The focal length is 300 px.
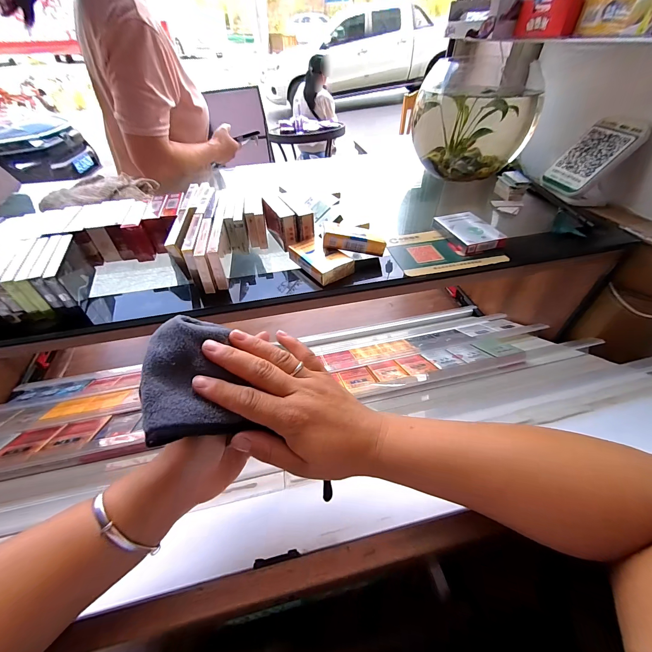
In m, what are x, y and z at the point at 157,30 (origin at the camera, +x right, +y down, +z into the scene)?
(-0.331, -0.582, 0.585)

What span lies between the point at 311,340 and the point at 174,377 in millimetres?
541

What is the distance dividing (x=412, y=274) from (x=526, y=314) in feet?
1.480

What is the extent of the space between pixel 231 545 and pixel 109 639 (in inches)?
4.28

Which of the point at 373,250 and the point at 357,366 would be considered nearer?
the point at 373,250

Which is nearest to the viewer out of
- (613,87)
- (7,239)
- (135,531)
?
(135,531)

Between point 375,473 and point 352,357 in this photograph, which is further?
point 352,357

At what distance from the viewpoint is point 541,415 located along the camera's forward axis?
0.400 meters

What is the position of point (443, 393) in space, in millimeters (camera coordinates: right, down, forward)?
(189, 108, 476)

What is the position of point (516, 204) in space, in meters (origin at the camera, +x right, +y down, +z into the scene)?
(0.357, -0.227, 0.557)

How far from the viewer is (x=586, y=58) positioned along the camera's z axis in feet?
1.949

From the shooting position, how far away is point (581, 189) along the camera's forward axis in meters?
0.547

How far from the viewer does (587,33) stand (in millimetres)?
412

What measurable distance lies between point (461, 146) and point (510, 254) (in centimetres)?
27.4

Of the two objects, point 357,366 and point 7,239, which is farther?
point 357,366

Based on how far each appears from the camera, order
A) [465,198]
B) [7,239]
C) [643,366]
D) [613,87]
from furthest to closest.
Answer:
[465,198], [613,87], [643,366], [7,239]

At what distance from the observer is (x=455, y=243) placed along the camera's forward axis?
0.455 m

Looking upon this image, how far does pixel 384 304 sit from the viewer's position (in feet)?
3.160

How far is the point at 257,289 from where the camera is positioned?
488mm

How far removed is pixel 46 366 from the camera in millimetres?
774

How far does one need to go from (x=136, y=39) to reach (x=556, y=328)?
39.64 inches

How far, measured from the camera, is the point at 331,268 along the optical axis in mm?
379

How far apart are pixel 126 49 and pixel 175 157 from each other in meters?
0.185
